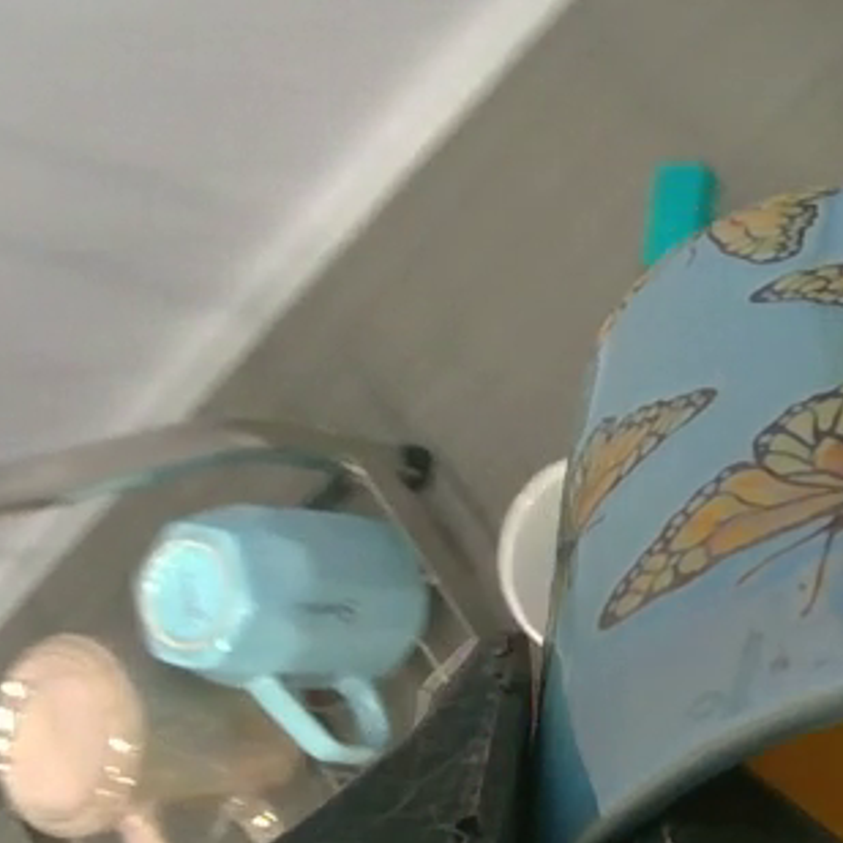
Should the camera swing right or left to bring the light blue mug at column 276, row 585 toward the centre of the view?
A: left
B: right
A: left
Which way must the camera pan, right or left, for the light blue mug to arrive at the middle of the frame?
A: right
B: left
B: left
